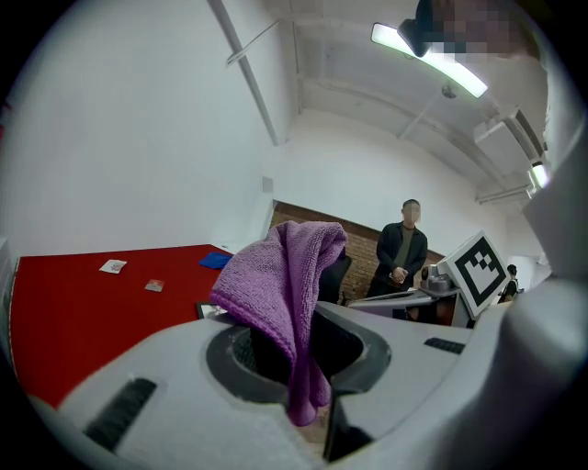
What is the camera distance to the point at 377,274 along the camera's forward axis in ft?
4.457

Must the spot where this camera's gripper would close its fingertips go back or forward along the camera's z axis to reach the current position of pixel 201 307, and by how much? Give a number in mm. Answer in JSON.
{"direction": "forward", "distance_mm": 256}

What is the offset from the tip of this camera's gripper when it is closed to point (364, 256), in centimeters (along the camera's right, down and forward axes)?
(105.2, 28.2, 184.2)

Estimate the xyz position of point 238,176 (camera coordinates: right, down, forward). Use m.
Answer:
(-0.523, -0.546, 1.208)

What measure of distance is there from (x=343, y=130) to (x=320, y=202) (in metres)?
1.316

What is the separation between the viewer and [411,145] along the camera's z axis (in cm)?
175.4

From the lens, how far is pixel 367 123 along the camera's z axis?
1834 mm

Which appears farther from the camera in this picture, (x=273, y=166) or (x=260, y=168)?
(x=273, y=166)

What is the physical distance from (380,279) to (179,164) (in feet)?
6.257

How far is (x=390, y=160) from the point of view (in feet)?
5.796

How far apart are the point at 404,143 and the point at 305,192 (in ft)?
6.624

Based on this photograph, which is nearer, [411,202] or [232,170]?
[232,170]

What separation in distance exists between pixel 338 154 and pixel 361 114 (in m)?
0.899

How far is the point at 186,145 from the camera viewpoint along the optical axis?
0.590 m

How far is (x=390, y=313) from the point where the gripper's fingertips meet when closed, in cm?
10.4

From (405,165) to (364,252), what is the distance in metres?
1.580

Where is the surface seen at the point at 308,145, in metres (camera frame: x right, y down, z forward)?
(0.217, -1.349, 1.891)

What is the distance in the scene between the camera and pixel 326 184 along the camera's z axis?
5.992ft

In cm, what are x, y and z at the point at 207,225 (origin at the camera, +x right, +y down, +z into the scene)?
(-68.7, -7.2, 100.0)

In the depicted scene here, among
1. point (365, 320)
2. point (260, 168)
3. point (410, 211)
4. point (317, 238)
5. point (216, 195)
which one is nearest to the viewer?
point (365, 320)

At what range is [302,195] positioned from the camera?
1.849 m

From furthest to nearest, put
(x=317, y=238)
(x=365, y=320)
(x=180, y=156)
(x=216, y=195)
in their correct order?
1. (x=216, y=195)
2. (x=180, y=156)
3. (x=317, y=238)
4. (x=365, y=320)

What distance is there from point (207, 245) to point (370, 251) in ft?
6.849

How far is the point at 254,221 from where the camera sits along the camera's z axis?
5.974 feet

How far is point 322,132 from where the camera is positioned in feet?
6.206

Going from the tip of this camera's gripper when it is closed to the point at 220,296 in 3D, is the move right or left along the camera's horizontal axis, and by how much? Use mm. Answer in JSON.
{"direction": "left", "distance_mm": 51}
